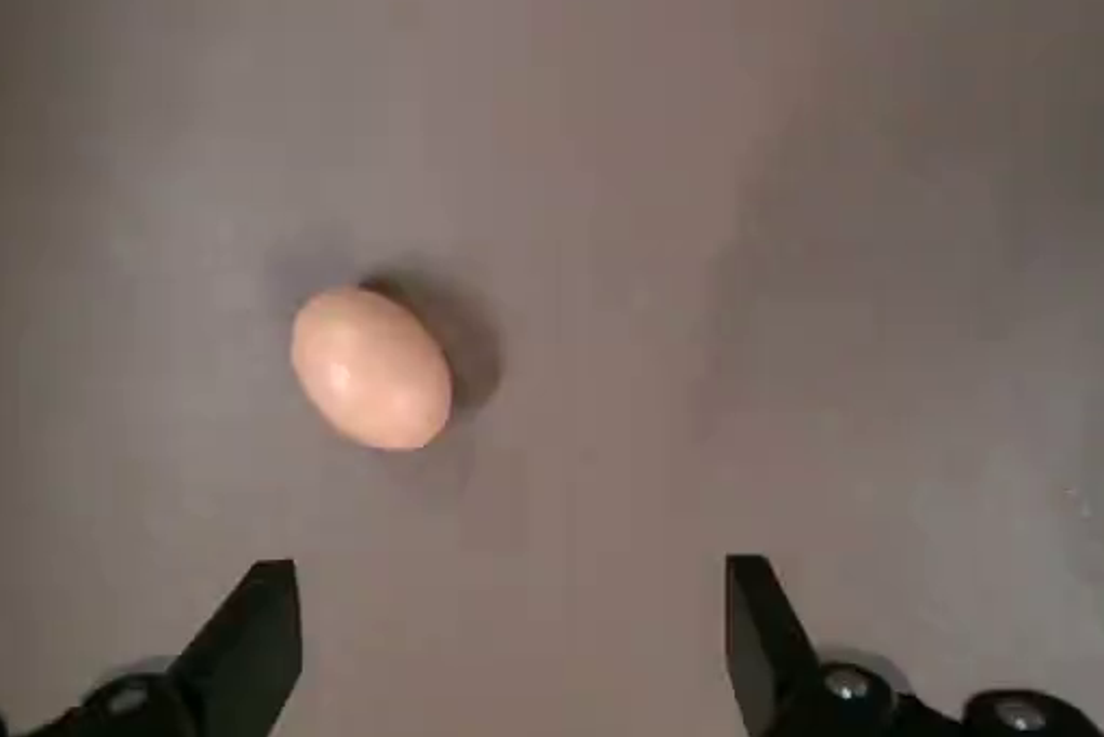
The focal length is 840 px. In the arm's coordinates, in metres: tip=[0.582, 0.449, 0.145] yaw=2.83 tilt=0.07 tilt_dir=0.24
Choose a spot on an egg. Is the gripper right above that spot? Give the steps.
Egg: pixel (372, 370)
Spot straight below the gripper: (564, 374)
Error right in the image ~ -0.056 m
Error up in the image ~ 0.011 m
Image right, in the arm's axes = (cos(yaw), sin(yaw)) = (cos(2.83), sin(2.83)) = (-0.952, 0.307)
Image up, in the arm's axes = (-sin(yaw), cos(yaw)) = (-0.307, -0.952)
Move = error right * image right + error up * image up = -0.056 * (-0.952, 0.307) + 0.011 * (-0.307, -0.952) = (0.050, -0.028) m
Target = tip + move = (0.582, 0.449) + (0.050, -0.028) = (0.632, 0.421) m
Length of the move = sqrt(0.050**2 + (-0.028)**2) = 0.057 m
Lined up (within 0.02 m)? 0.057 >= 0.02, so no
